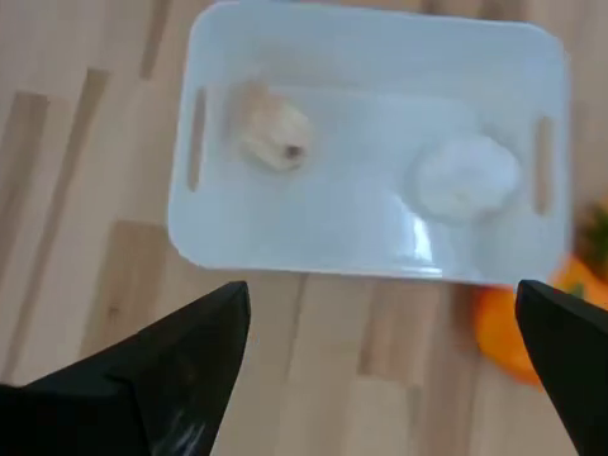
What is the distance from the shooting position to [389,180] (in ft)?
0.908

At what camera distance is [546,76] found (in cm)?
21.2

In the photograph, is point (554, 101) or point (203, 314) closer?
point (203, 314)

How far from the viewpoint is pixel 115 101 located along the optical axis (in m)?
0.296

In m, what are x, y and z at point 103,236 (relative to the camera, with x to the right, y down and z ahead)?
(-0.132, 0.005, 0.284)

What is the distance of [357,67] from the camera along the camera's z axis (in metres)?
0.268

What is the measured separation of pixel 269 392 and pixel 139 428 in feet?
0.708

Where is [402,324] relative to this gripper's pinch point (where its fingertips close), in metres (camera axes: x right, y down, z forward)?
(0.044, 0.045, 0.159)

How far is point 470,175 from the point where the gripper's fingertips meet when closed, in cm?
14.7

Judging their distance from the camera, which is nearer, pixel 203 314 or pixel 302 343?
pixel 203 314

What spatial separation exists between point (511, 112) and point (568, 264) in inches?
3.92

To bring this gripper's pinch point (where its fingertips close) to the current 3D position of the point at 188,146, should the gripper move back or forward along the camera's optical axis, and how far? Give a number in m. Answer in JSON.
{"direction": "forward", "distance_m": 0.107}

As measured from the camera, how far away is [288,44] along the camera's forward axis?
256 mm

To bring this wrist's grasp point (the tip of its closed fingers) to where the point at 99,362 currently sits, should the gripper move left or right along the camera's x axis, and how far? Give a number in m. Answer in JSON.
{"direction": "left", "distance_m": 0.053}

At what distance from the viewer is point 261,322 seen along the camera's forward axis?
271 millimetres

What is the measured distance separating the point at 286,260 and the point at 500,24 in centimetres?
18.6

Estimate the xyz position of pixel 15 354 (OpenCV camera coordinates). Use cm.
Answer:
(-18.2, 8.0, 27.7)

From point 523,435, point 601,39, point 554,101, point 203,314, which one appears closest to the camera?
point 203,314

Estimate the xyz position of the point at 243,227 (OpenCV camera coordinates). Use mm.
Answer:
(-39, 0, 276)

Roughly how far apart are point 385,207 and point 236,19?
0.477 feet

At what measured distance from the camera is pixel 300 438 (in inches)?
10.24

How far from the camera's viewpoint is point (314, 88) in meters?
0.289

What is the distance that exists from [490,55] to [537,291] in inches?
7.59

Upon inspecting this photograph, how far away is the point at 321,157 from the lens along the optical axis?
28.2cm

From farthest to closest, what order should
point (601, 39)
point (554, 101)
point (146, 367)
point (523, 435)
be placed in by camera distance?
point (601, 39) > point (523, 435) > point (554, 101) > point (146, 367)

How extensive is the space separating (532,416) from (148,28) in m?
0.377

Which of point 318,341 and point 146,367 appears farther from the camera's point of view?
point 318,341
